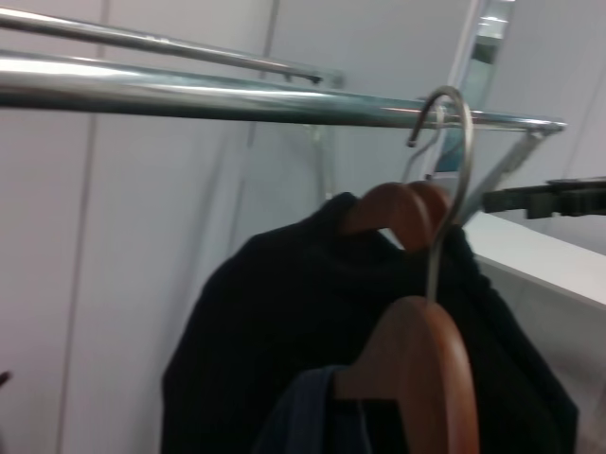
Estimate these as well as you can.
Prompt: Compared with the rack near (238, 96), is the spot at pixel (18, 143) farther from the camera? Answer yes or no.
Response: yes

Prompt: Please give distance of the rack near (238, 96) from the spot at pixel (115, 177).
Response: around 75.9cm

Prompt: Depth of the spot at pixel (237, 30) from the viewer?
Response: around 115.2cm

Prompt: Checking: how far is the spot at pixel (191, 276) from my camera right now?
Response: around 132.1cm

Prompt: Taking the spot at pixel (468, 255) as the closer one, how much farther is the spot at pixel (374, 43)?
Response: around 55.3cm

Prompt: Depth of the spot at pixel (528, 22) from the viewer?
Response: around 218.5cm

Prompt: Looking at this photo, what's the depth of the spot at pixel (115, 177)?
Response: around 104.4cm

